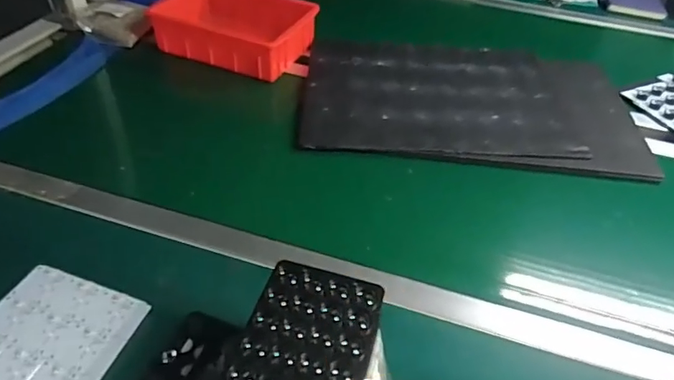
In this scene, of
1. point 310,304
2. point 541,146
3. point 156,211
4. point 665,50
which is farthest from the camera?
point 665,50

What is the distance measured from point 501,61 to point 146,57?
73.7cm

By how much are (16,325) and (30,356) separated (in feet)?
0.146

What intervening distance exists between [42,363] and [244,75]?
59.4 centimetres

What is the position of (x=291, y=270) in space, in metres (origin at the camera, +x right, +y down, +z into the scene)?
(-0.040, 0.071, 0.434)

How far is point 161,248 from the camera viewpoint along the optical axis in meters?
0.654

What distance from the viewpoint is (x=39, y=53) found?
1032mm

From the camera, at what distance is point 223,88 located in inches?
38.95

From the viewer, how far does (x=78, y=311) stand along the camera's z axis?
548mm

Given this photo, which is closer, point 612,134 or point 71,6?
point 612,134

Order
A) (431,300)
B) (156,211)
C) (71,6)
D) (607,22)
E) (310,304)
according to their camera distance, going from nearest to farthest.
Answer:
(310,304) → (431,300) → (156,211) → (71,6) → (607,22)

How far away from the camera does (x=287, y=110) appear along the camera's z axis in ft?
3.096

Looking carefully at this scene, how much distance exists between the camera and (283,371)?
0.377 m

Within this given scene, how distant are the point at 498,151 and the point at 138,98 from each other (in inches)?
29.85

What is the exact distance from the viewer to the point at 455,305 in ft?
2.020

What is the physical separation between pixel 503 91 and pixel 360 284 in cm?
61.9

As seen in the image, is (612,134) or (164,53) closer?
(612,134)

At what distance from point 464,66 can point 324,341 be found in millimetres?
744

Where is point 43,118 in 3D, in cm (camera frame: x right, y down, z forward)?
(-52.6, -12.9, 87.5)

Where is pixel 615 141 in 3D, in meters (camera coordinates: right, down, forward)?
(0.471, -0.082, 0.802)

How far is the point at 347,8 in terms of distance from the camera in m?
1.457

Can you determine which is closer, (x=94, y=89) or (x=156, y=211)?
(x=156, y=211)

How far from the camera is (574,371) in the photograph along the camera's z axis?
1.777 ft
